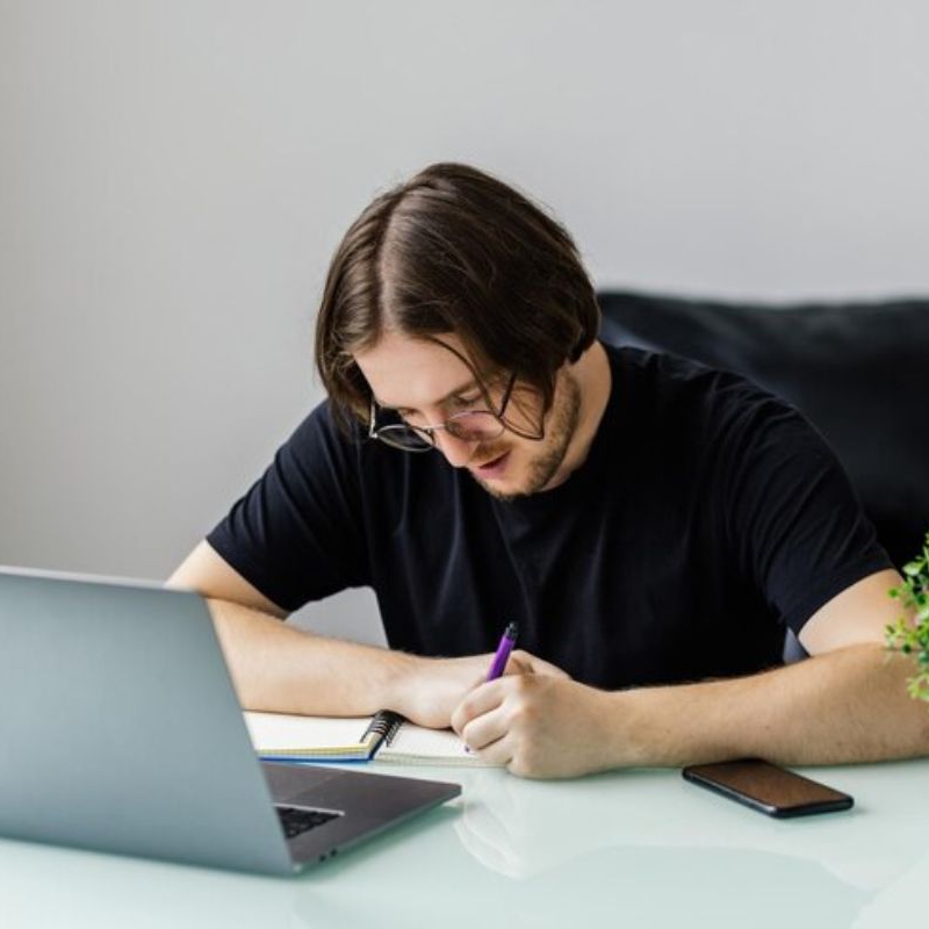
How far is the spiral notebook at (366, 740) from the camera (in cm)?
163.3
